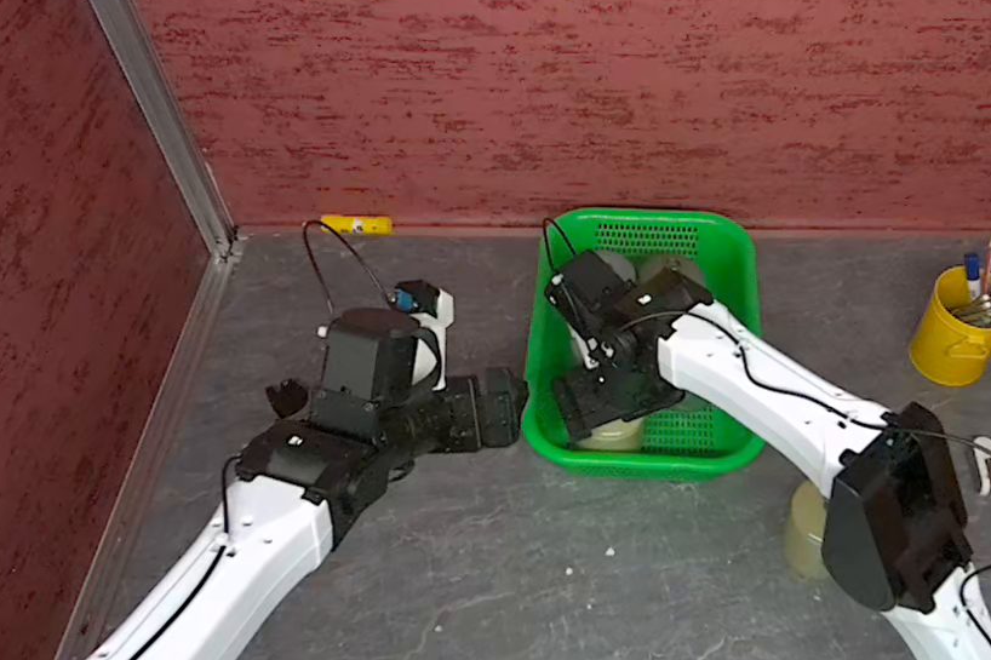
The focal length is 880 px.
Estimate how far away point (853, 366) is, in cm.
110.8
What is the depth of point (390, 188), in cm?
121.7
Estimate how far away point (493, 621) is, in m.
0.891
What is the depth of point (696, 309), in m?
0.698
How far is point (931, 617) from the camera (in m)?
0.613
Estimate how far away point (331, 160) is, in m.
1.176
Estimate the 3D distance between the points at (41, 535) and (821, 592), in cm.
79.8
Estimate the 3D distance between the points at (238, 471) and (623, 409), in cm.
39.3
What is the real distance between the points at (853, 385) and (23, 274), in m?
0.906
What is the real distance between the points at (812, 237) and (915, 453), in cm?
69.0
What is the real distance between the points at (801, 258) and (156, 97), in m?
0.852
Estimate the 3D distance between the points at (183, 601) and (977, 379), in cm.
92.4
